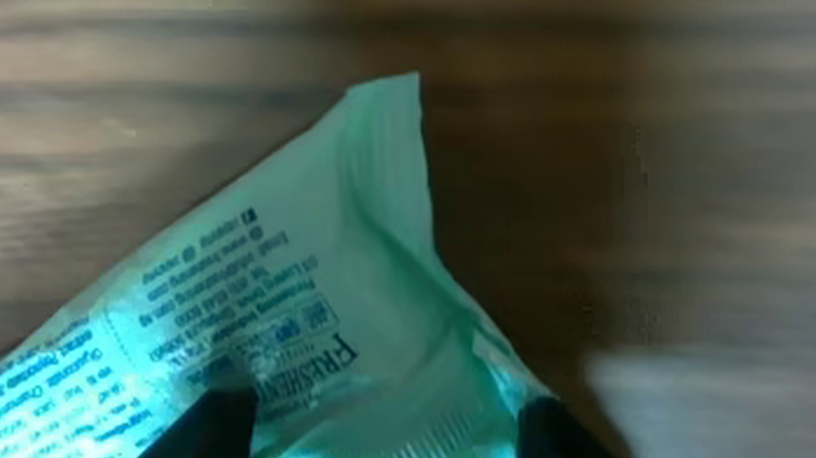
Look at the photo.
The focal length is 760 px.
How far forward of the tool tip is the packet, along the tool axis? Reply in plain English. Counting only the direction the gripper points, the packet is ahead of the jaw tips by 0.012 m.
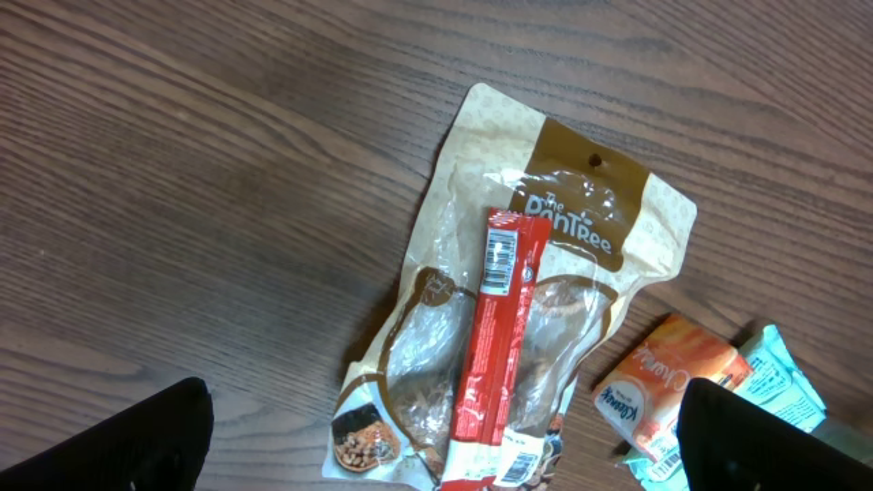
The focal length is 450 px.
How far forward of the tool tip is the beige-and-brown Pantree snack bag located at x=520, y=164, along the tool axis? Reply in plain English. Counting only the direction the gripper points, the beige-and-brown Pantree snack bag is ahead of the jaw tips by 0.155 m.
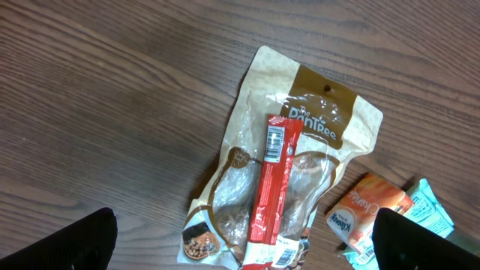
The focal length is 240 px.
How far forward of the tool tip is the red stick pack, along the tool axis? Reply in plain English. Counting only the direction the gripper points, the red stick pack is ahead of the jaw tips by 0.094 m.
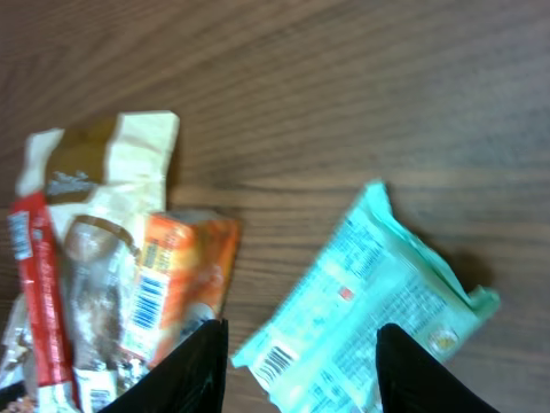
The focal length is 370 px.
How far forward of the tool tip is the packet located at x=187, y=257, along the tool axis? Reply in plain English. Counting only the direction the gripper points, the packet located at x=187, y=257 is ahead of the jaw tips by 0.082 m.
